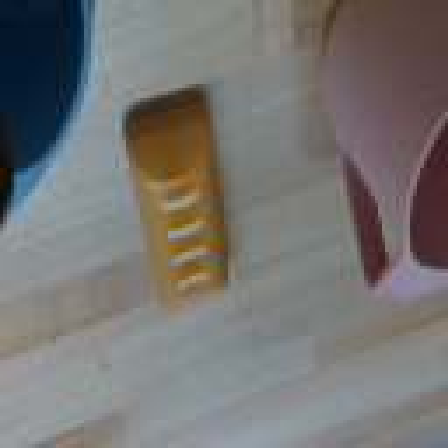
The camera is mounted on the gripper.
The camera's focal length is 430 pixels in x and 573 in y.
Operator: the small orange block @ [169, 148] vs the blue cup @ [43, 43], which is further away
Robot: The farther one is the small orange block.
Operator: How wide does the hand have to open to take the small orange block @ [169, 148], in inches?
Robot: About 1.7 inches across.
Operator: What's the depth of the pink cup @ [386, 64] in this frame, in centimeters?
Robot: About 19.7 centimeters.
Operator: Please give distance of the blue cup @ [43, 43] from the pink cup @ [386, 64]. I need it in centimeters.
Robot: It's about 14.3 centimeters.
